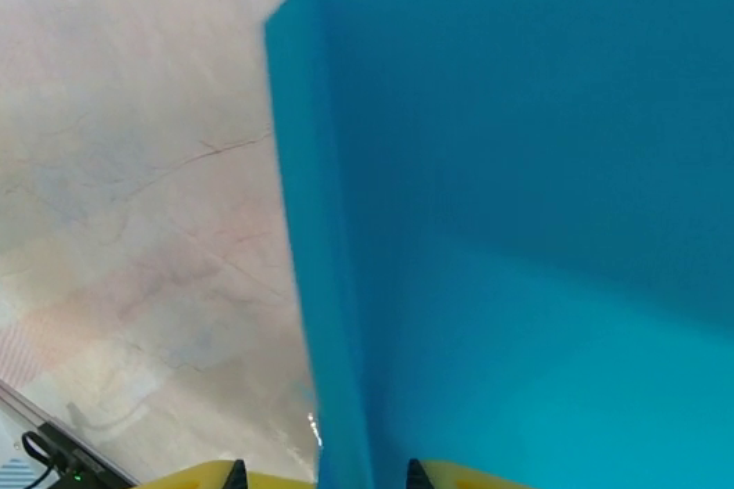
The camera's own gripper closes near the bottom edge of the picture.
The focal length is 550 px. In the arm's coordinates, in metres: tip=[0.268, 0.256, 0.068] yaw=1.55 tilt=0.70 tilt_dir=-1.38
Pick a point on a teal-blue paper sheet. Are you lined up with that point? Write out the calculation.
Teal-blue paper sheet: pixel (522, 137)
Spot straight below the gripper: (465, 336)
Offset right in the picture: about 0.004 m
Offset up in the picture: about 0.048 m
Picture right, in the arm's axes = (cos(yaw), sin(yaw)) = (cos(1.55), sin(1.55)) = (0.021, 1.000)
Picture up, in the arm's axes = (-sin(yaw), cos(yaw)) = (-1.000, 0.021)
Move = offset right * picture right + offset up * picture up = 0.004 * (0.021, 1.000) + 0.048 * (-1.000, 0.021) = (-0.048, 0.005) m
New position = tip + move = (0.268, 0.256) + (-0.048, 0.005) = (0.220, 0.261) m
Distance to move = sqrt((-0.048)^2 + 0.005^2) = 0.048 m
Lined up (within 0.02 m)? 0.048 >= 0.02, so no
